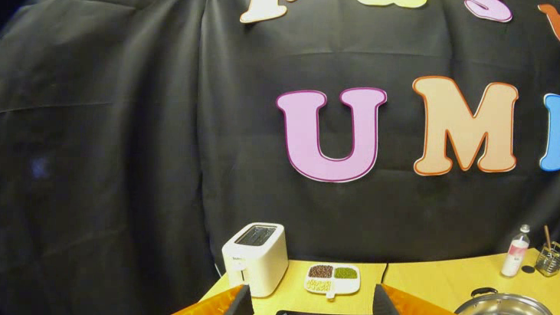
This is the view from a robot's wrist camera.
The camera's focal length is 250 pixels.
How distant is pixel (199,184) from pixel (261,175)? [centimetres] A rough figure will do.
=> 22cm
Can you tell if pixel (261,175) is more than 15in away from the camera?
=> Yes
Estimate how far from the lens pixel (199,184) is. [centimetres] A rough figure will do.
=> 76cm
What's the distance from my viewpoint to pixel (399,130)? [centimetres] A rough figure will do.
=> 57cm
